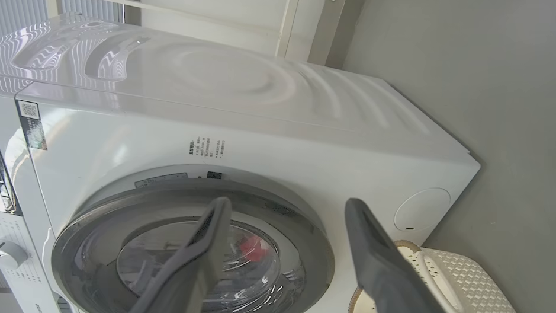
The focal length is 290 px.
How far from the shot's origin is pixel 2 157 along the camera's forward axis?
38.2 cm

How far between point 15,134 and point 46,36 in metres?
0.27

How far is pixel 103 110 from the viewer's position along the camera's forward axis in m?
0.37

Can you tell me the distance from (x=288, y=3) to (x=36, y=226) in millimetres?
1149

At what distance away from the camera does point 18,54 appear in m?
0.45

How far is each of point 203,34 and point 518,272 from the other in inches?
52.19

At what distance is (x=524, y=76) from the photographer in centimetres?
48.9

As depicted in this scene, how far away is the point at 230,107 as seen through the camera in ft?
1.50

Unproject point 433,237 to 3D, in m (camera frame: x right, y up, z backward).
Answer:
(0.338, -0.176, -0.616)

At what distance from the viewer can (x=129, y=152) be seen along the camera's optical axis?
1.316 ft

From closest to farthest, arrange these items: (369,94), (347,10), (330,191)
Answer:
(330,191) → (369,94) → (347,10)

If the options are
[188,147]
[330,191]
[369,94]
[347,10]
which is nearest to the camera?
[188,147]

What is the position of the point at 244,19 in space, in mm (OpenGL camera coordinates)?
(-144, 587, -1306)

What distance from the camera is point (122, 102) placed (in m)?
0.39

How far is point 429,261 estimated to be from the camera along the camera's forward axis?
1.465 ft

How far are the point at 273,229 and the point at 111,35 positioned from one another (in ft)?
1.73

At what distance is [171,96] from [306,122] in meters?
0.21

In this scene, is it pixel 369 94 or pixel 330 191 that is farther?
pixel 369 94

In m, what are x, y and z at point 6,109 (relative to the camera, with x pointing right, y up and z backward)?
(-0.329, 0.058, -0.348)

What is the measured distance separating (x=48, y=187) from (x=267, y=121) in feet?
1.08

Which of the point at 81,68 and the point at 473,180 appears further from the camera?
the point at 473,180

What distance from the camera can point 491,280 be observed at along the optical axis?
45.6cm
